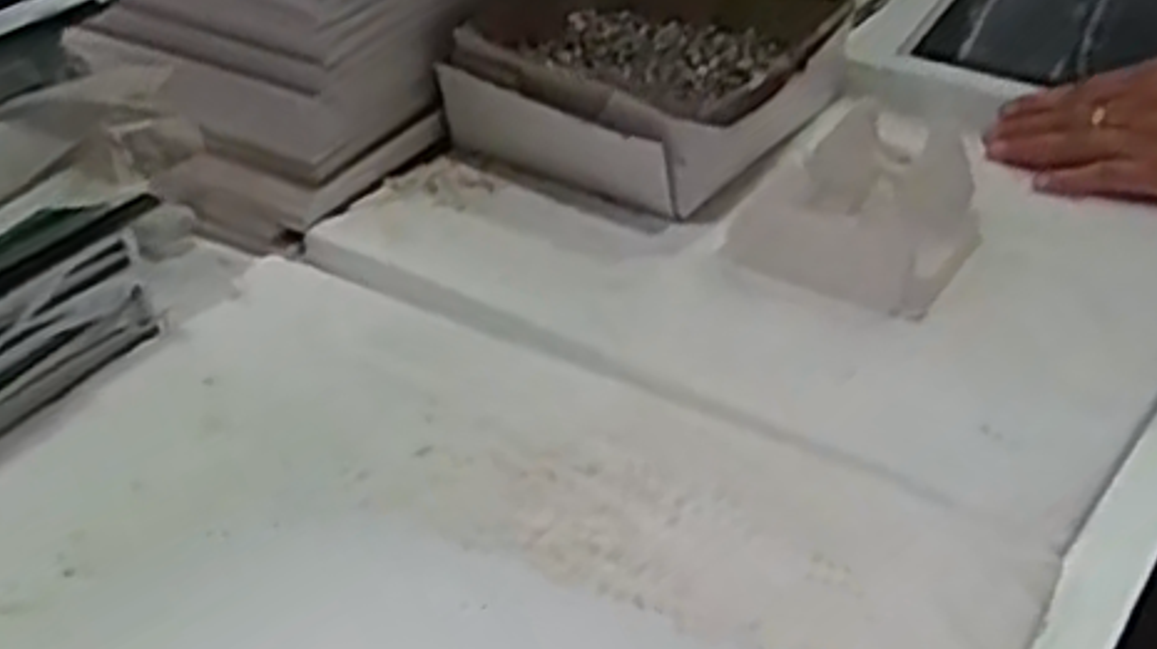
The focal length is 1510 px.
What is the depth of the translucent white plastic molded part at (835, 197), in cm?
78.8
